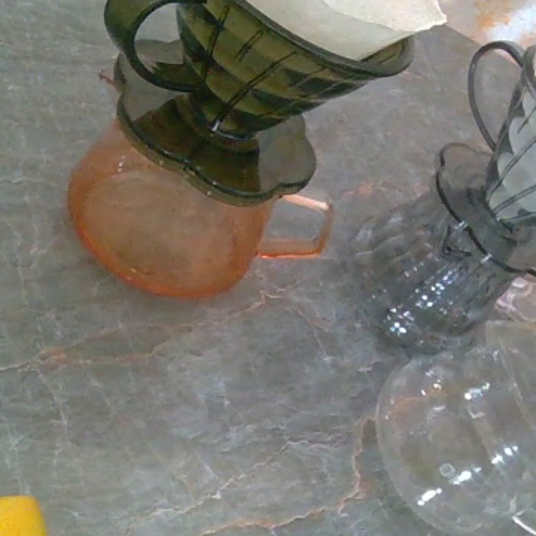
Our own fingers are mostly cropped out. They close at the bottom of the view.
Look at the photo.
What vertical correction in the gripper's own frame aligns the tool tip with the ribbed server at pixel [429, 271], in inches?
Down 2.3 inches
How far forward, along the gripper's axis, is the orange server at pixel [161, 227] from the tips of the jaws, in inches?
9.4 inches
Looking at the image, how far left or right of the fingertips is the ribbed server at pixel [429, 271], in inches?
Right 2.2 inches
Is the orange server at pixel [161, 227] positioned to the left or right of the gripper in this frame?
Left
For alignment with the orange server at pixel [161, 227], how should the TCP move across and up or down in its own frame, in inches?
Left 3.7 inches and down 1.1 inches
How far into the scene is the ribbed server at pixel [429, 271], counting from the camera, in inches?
13.5 inches
